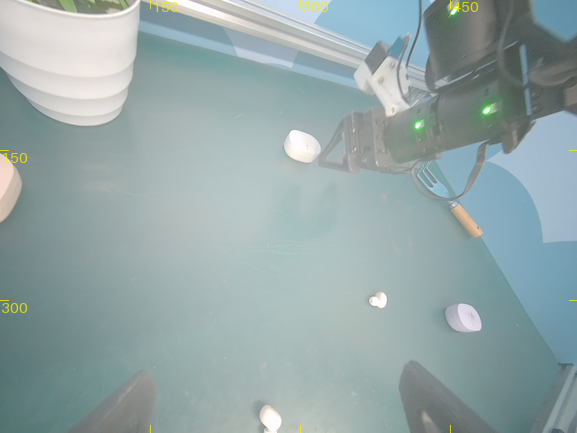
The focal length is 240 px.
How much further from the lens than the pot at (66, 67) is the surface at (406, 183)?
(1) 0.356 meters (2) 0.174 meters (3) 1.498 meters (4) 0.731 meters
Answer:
1
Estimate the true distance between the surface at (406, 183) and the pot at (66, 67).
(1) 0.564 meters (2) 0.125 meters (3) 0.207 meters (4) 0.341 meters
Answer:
1
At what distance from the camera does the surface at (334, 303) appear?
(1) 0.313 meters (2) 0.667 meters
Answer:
1
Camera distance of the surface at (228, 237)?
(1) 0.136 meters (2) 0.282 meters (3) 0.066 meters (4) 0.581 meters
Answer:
2
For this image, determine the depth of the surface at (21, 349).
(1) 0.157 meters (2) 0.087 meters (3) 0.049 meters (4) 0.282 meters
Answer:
1
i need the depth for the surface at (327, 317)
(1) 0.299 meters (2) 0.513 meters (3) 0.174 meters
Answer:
1
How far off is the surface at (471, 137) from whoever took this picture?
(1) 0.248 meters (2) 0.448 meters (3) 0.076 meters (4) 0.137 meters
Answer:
1
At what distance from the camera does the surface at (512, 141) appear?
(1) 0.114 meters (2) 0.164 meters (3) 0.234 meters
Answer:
3
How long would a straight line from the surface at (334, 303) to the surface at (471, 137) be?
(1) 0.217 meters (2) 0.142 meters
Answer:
1
